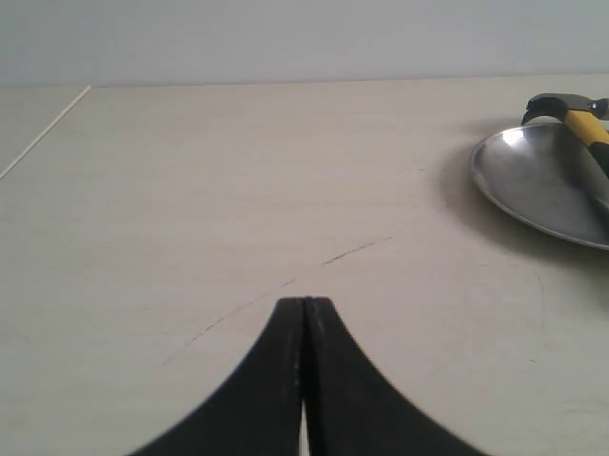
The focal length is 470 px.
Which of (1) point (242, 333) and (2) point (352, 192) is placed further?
(2) point (352, 192)

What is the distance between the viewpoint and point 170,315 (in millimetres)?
337

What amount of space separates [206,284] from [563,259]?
274 millimetres

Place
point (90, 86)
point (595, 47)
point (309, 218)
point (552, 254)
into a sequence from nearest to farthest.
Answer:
point (552, 254) < point (309, 218) < point (595, 47) < point (90, 86)

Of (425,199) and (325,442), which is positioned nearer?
(325,442)

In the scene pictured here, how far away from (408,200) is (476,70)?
0.310 metres

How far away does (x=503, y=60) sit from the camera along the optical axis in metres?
0.631

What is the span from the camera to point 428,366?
0.295 meters

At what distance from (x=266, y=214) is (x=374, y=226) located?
0.098 m

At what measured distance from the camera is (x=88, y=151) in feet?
1.768

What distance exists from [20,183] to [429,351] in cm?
43.5

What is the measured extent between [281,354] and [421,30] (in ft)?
1.988

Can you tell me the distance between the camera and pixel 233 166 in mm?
496

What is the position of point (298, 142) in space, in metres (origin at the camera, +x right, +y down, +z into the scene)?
(-0.005, -0.073, 0.529)

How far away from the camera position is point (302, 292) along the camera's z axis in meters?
0.349

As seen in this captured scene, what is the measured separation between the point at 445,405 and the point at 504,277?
119 mm

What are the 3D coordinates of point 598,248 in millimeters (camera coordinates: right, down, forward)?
(214, 30, 342)

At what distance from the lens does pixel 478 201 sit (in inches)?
16.72

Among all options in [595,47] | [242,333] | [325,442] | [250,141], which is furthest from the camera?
[595,47]

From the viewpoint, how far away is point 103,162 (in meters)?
0.515

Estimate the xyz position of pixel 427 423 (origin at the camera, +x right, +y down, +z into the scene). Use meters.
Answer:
(0.018, 0.031, 0.067)

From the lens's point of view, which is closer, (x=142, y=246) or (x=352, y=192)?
(x=142, y=246)

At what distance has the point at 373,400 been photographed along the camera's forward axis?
0.072m
